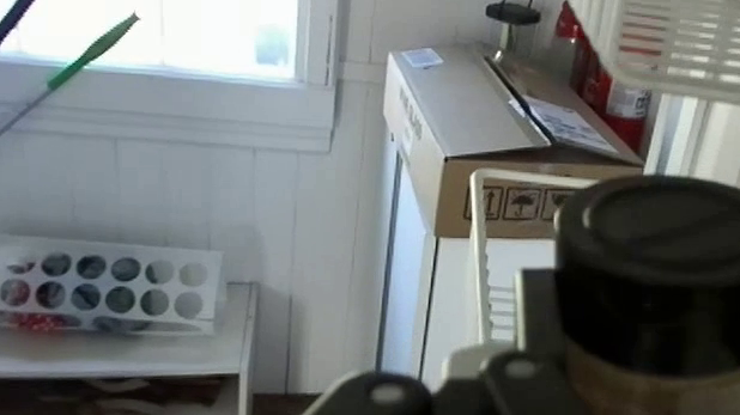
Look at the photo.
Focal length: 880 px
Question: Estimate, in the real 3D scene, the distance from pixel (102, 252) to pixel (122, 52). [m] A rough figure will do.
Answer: 0.4 m

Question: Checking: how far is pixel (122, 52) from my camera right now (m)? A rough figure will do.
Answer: 1.6 m

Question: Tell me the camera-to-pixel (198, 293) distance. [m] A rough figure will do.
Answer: 1.6 m

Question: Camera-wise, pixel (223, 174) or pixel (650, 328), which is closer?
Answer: pixel (650, 328)

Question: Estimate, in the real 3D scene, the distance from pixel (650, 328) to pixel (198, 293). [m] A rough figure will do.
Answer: 1.5 m

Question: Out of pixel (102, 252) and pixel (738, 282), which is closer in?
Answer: pixel (738, 282)

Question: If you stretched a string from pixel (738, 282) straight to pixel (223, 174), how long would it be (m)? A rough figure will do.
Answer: 1.6 m

